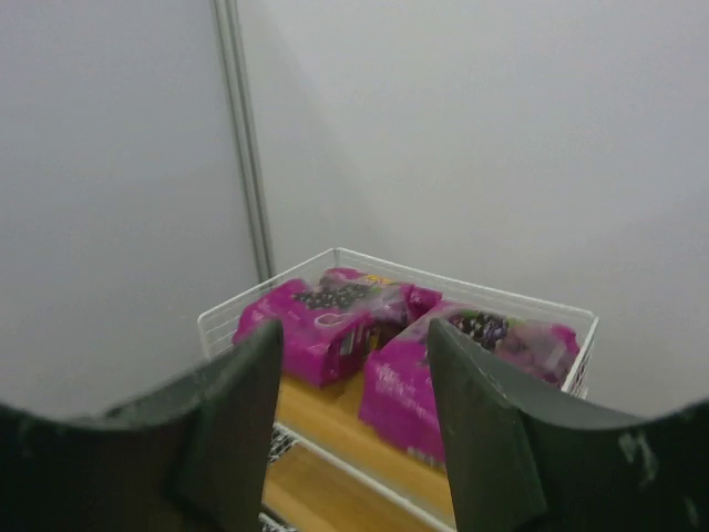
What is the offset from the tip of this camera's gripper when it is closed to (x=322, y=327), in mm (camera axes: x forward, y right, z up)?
(236, -30, -31)

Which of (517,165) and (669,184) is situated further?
(517,165)

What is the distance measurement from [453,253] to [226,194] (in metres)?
0.45

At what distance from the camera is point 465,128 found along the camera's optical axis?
549 mm

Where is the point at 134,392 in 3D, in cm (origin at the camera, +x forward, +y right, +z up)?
(77.3, -40.3, -21.9)

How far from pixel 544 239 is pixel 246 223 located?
0.57 metres

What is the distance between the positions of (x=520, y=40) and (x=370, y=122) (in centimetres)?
23.2

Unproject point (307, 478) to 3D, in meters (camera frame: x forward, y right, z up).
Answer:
(0.504, -0.060, -0.242)

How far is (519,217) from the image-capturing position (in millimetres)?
548

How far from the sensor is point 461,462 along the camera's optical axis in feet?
0.34

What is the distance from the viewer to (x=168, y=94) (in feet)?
2.30

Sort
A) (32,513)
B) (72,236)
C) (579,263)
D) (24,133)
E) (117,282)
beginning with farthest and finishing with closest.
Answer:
1. (117,282)
2. (72,236)
3. (24,133)
4. (579,263)
5. (32,513)

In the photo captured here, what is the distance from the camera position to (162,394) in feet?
0.28

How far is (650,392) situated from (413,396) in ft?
1.30

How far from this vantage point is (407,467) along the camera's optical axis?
31.3cm

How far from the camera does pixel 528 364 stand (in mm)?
300

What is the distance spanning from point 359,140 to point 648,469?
658 millimetres

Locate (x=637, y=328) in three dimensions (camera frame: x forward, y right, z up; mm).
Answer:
(507, 328, -68)

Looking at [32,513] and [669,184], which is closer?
[32,513]

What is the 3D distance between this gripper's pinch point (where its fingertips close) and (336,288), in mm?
306

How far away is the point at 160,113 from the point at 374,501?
2.134 ft

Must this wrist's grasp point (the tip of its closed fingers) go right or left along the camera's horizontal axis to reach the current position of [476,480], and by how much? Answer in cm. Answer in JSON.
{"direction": "right", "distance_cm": 2.7}

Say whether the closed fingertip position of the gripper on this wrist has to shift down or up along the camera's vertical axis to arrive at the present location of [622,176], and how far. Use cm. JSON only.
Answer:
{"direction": "up", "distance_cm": 12.0}

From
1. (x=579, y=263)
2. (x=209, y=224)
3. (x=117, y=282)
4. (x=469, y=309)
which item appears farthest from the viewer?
(x=209, y=224)

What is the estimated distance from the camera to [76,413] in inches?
27.64

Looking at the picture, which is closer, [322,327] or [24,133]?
[322,327]

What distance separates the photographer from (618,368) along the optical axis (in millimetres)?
539
